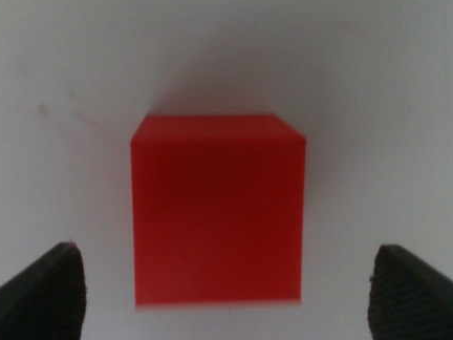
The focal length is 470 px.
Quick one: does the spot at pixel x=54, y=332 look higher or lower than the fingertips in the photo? Lower
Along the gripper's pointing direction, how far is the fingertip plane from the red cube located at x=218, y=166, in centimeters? 2.0 cm
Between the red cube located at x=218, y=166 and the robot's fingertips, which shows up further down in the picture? The robot's fingertips
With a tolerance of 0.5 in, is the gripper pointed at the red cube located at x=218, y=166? No
